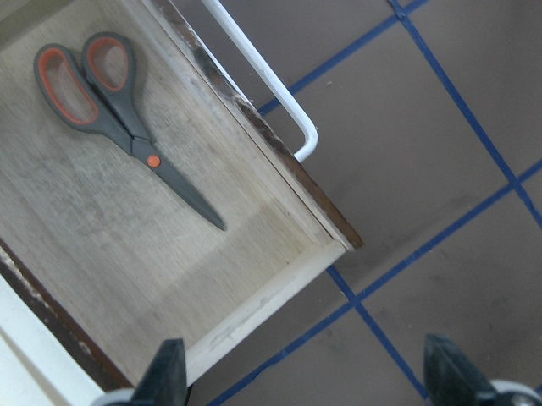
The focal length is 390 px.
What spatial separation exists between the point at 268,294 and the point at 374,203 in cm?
21.1

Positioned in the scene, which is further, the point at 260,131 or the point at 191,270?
the point at 191,270

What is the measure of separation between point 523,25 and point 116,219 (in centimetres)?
49.5

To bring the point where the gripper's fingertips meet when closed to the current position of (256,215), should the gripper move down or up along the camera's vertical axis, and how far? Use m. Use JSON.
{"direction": "up", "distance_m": 0.048}

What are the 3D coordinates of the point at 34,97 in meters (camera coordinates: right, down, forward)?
(-0.189, -0.085, 0.312)

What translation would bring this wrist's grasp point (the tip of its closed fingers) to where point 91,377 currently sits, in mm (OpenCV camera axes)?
(-123, 49, 80)

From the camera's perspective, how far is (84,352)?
0.240m

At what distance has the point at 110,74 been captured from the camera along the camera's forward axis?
315 mm

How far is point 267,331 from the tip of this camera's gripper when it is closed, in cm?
31.6

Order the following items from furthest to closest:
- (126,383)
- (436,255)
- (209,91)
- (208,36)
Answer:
(436,255) > (208,36) > (209,91) > (126,383)

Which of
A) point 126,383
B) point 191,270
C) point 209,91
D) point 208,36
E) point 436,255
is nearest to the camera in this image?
point 126,383

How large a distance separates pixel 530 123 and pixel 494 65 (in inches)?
3.18

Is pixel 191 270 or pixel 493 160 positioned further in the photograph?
pixel 493 160

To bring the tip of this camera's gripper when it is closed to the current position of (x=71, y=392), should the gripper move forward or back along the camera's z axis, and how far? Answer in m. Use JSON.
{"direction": "forward", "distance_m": 0.074}

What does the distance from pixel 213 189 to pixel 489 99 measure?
0.349 m

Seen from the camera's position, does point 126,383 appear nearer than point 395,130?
Yes

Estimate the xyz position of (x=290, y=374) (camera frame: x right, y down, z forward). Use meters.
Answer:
(0.022, 0.202, 0.467)

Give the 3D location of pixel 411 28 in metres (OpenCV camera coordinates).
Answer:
(0.159, -0.202, 0.450)

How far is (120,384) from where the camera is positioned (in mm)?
246

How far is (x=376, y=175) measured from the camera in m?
0.458

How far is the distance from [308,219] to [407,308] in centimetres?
23.4

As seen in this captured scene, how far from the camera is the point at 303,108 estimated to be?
1.475ft

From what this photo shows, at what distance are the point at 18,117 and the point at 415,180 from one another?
401 mm

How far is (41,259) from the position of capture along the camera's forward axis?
31.4 cm

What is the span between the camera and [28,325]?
23.3 centimetres

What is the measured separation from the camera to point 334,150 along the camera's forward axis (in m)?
0.454

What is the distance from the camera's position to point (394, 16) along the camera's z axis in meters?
0.448
